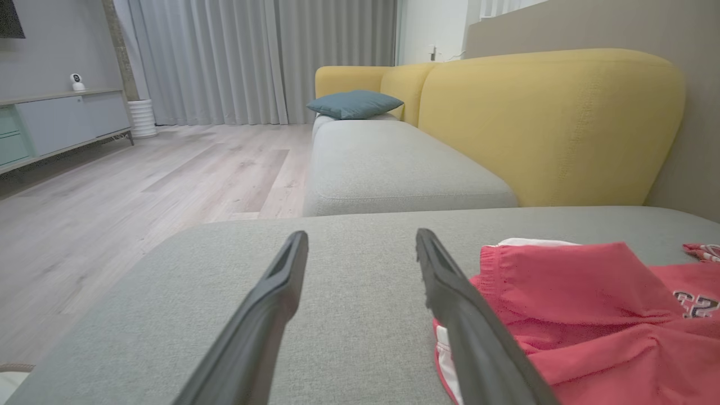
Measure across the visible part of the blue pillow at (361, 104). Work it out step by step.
True size: about 65.3 cm
Edges: (306, 106), (403, 103)
Size in the image = sqrt((403 - 306)^2 + (106 - 103)^2) = 97 px
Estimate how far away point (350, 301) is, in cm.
29.5
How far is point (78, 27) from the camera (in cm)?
220.9
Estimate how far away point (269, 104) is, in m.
3.521
